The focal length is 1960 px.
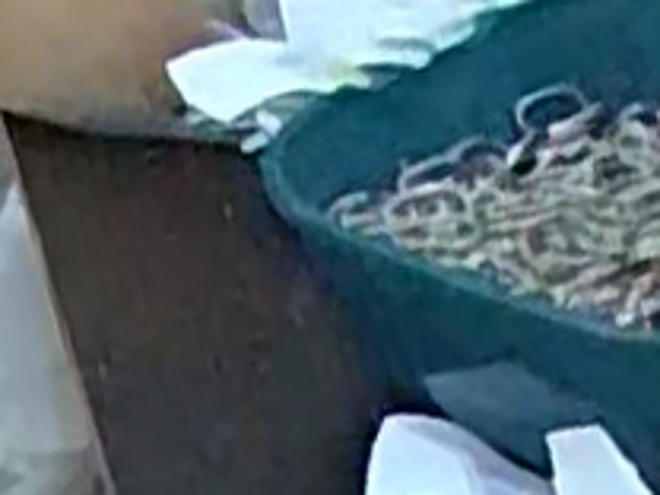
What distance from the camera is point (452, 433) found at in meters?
0.585

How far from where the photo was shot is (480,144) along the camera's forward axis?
0.668 metres

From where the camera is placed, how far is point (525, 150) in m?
0.678

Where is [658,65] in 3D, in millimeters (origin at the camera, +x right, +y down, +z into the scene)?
(112, -62, 682)

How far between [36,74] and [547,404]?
356 mm

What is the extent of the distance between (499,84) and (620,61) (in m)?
0.042

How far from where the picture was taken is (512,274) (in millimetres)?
612

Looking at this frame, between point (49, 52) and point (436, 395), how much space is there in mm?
302

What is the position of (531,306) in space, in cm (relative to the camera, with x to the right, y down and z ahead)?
(6.0, 1.8, 59.9)

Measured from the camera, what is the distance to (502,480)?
56.7 cm

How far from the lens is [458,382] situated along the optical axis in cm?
60.5

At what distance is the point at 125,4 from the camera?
79.1 cm

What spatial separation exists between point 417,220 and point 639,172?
0.095 m

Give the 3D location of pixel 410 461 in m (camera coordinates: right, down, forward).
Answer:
(0.024, 0.063, 0.584)

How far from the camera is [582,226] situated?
0.609m

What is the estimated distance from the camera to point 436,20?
73.0 centimetres
